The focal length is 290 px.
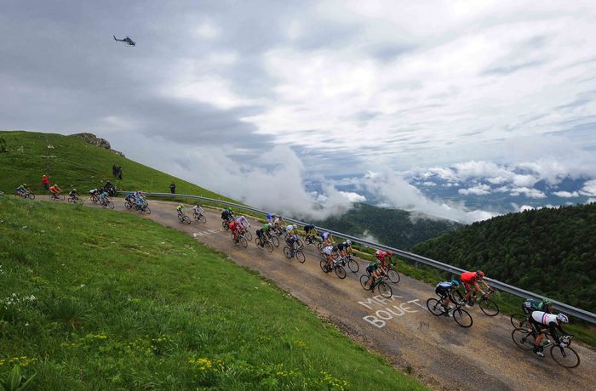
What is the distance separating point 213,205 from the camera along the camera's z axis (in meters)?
45.8

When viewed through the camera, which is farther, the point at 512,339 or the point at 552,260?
the point at 552,260

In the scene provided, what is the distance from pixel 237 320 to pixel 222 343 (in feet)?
7.55

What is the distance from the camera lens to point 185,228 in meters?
30.9

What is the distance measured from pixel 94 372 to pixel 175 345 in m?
1.68

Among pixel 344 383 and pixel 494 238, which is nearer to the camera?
pixel 344 383

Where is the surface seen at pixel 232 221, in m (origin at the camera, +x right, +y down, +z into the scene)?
(-6.20, 2.44, 27.70)

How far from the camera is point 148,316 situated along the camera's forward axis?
757cm

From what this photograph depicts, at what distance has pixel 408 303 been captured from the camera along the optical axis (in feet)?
54.3

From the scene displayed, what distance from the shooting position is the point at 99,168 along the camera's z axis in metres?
58.2

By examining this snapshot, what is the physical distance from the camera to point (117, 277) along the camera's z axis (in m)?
10.6

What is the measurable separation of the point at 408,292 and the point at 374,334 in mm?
5495

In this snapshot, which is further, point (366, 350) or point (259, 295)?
point (259, 295)

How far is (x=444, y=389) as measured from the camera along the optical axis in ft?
33.7

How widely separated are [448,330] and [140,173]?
71.4 m

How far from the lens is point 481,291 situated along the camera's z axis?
14.1 metres

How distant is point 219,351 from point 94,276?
21.3ft

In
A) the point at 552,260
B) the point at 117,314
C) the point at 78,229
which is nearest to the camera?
the point at 117,314

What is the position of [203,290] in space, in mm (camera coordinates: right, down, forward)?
(-3983, 4019, 12477)

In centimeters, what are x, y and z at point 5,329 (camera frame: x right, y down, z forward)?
(-544, 250, 548)

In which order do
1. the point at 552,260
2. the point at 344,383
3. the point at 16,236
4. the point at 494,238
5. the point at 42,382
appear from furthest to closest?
the point at 494,238 → the point at 552,260 → the point at 16,236 → the point at 344,383 → the point at 42,382

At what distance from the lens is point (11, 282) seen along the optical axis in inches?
300

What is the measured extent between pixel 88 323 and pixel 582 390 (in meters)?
15.4
